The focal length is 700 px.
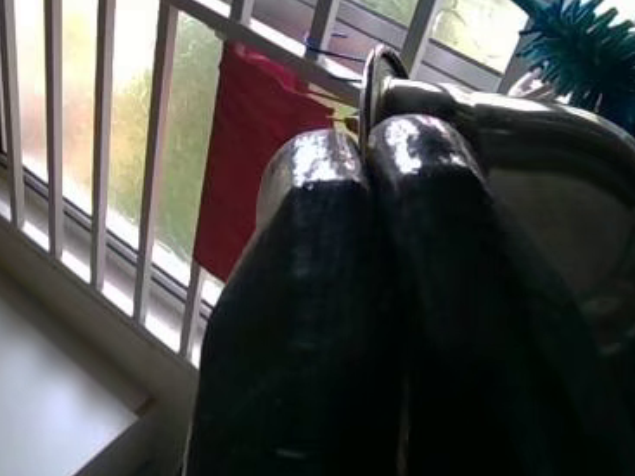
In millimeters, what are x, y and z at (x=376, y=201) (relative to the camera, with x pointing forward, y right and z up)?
(75, 6, 4)

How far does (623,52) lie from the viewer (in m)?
0.365

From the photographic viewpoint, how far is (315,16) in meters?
0.793

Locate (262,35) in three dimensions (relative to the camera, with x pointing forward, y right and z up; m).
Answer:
(0.831, -0.068, 0.248)

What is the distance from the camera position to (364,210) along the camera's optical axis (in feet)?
0.235

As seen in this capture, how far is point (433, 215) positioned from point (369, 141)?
0.089 ft

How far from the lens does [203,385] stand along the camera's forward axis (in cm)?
6.4

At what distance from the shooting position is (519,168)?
12.5 centimetres

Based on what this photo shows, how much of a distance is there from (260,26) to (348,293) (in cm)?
83.0

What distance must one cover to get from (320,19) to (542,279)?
0.765 meters

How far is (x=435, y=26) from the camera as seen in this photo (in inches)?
29.77

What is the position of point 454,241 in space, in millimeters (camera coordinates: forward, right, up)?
(65, 13, 0)

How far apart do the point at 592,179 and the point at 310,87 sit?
0.726 metres

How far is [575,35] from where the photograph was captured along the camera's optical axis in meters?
0.378

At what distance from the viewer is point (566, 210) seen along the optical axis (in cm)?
12.6

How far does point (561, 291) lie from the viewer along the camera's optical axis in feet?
0.212
